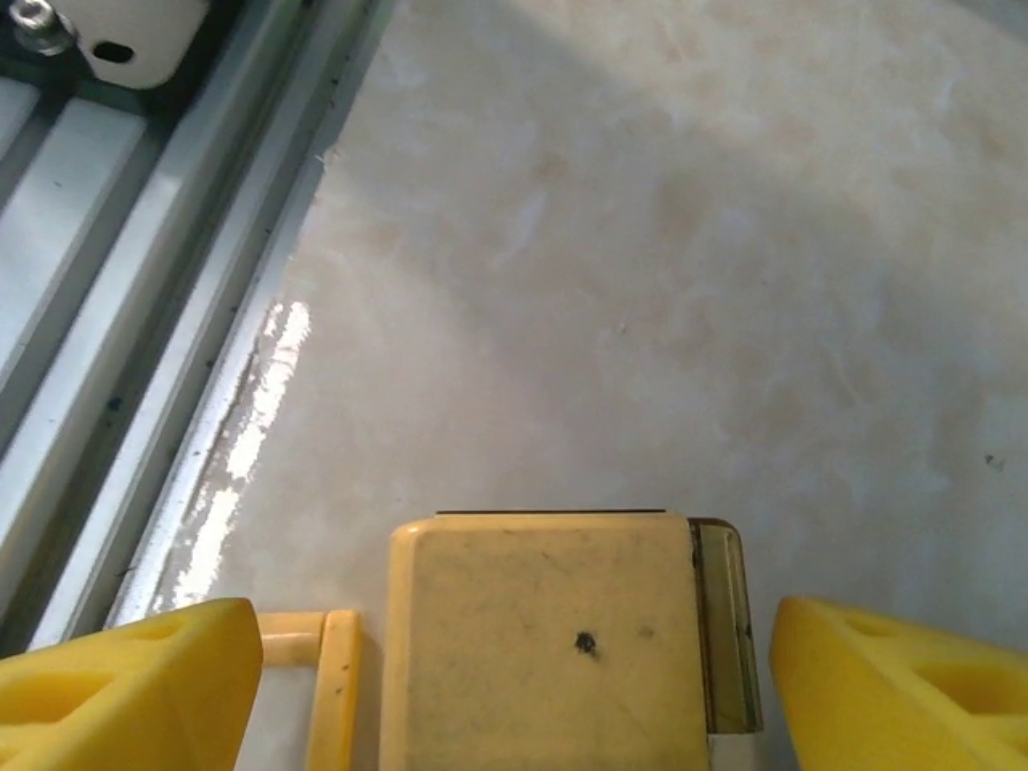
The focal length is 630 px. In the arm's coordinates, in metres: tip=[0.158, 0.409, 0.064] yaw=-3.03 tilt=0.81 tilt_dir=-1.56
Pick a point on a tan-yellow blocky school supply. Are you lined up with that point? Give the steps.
Tan-yellow blocky school supply: pixel (546, 643)
Going straight down, the gripper lands at: (516, 630)
Offset right in the picture ≈ 0.004 m
Offset up in the picture ≈ -0.002 m
Picture right, in the arm's axes = (cos(yaw), sin(yaw)) = (cos(-3.03), sin(-3.03)) = (-0.994, -0.111)
Picture up, in the arm's axes = (-sin(yaw), cos(yaw)) = (0.111, -0.994)
Move = offset right × picture right + offset up × picture up = 0.004 × (-0.994, -0.111) + (-0.002) × (0.111, -0.994) = (-0.004, 0.002) m
Goal = tip + move = (0.158, 0.409) + (-0.004, 0.002) = (0.154, 0.411) m
Distance to move = √((-0.004)² + 0.002²) = 0.004 m
Lined up (within 0.02 m)? 0.004 < 0.02, so yes
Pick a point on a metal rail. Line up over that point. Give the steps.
Metal rail: pixel (146, 273)
Going straight down, the gripper lands at: (516, 630)
Offset right in the picture ≈ -0.089 m
Offset up in the picture ≈ 0.083 m
Picture right, in the arm's axes = (cos(yaw), sin(yaw)) = (cos(-3.03), sin(-3.03)) = (-0.994, -0.111)
Picture up, in the arm's axes = (-sin(yaw), cos(yaw)) = (0.111, -0.994)
Move = offset right × picture right + offset up × picture up = -0.089 × (-0.994, -0.111) + 0.083 × (0.111, -0.994) = (0.098, -0.073) m
Goal = tip + move = (0.158, 0.409) + (0.098, -0.073) = (0.256, 0.336) m
Distance to move = √(0.098² + (-0.073)²) = 0.122 m
Lined up already (within 0.02 m)? 0.122 ≥ 0.02, so no
